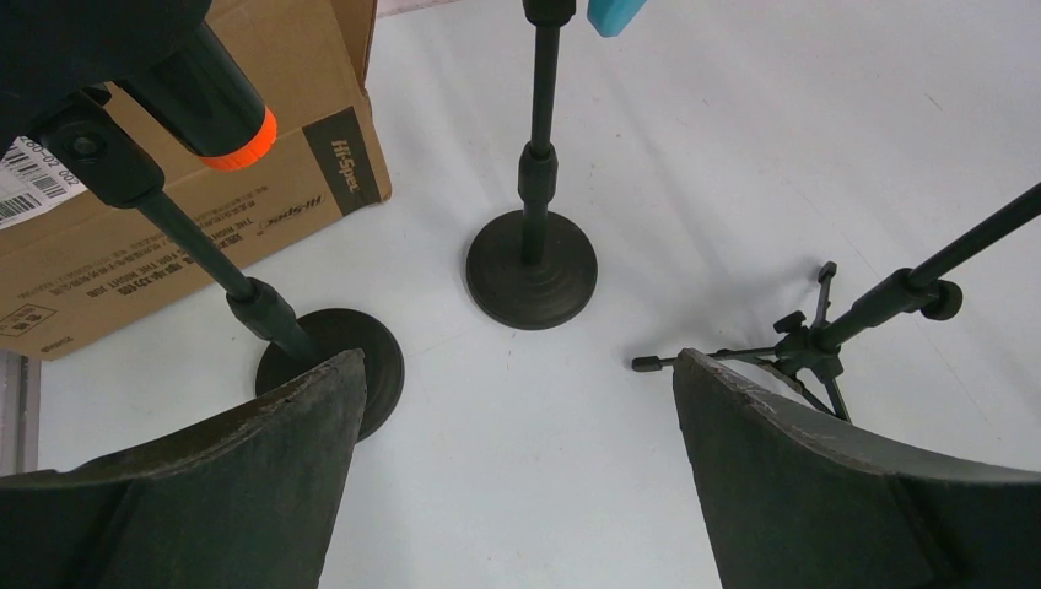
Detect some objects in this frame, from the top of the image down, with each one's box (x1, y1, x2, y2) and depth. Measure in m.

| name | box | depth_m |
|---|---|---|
| brown cardboard box | [0, 0, 390, 360] | 0.343 |
| black tripod | [466, 0, 598, 330] | 0.429 |
| black tripod | [28, 23, 404, 439] | 0.169 |
| black cylinder with orange rim | [117, 23, 277, 171] | 0.169 |
| black tripod | [631, 184, 1041, 421] | 0.347 |
| black round-base stand | [466, 211, 598, 330] | 0.425 |
| black round-base stand | [255, 309, 405, 441] | 0.403 |

